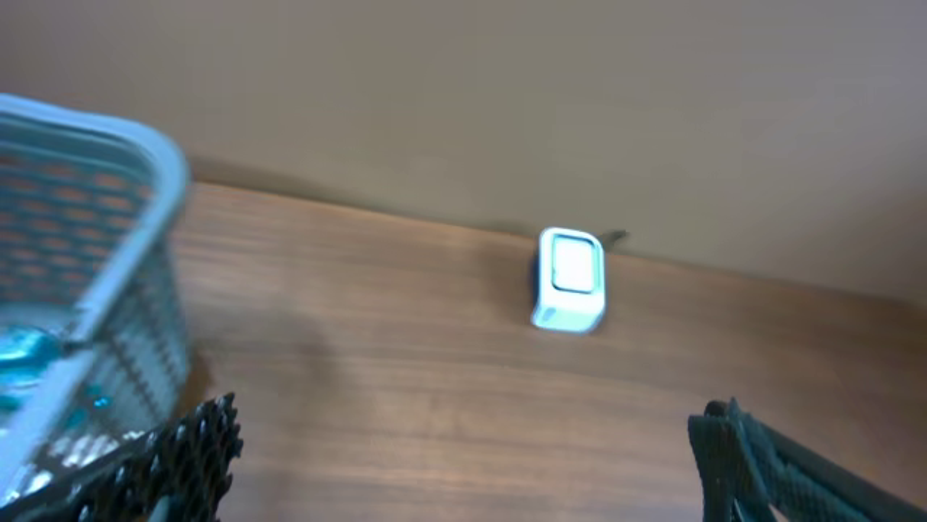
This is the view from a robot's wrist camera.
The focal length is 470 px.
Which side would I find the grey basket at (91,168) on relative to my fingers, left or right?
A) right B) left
B) left
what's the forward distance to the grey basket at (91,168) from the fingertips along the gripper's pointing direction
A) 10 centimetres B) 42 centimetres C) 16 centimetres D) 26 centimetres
D) 26 centimetres
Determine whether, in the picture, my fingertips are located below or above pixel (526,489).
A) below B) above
B) above
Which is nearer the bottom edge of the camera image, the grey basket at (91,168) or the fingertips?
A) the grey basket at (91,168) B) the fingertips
B) the fingertips
